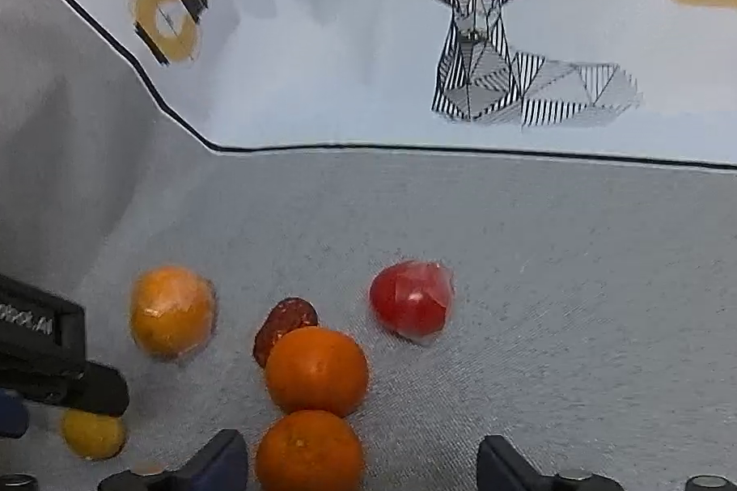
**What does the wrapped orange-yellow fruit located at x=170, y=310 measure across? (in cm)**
3.9 cm

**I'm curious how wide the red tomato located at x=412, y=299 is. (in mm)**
34 mm

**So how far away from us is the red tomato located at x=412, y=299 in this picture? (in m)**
0.234 m

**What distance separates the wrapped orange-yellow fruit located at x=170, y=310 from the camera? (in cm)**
25.2 cm

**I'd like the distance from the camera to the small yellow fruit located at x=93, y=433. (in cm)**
23.1 cm

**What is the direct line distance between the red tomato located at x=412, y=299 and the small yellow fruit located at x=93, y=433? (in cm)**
14.3 cm

